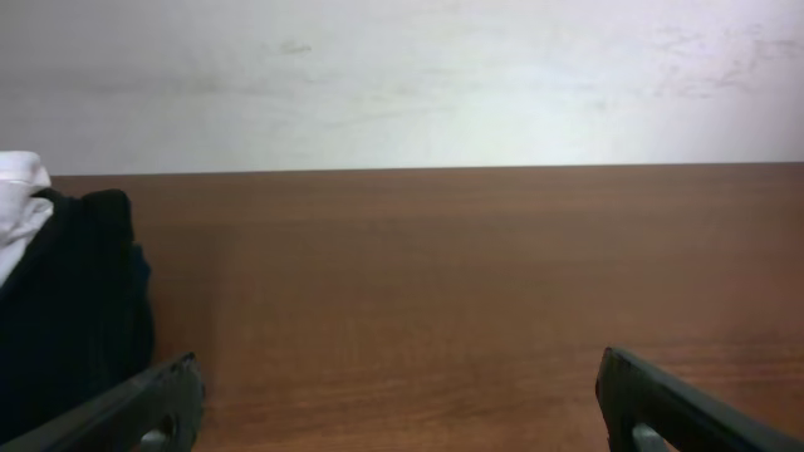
Measured at the fingertips, my distance to the black garment at column 77, row 325 is 248 mm.
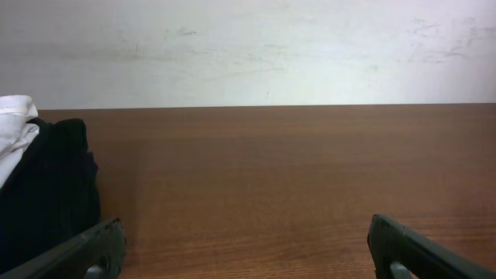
Measured at the fingertips, my distance to the black garment at column 49, row 192 is 261 mm.
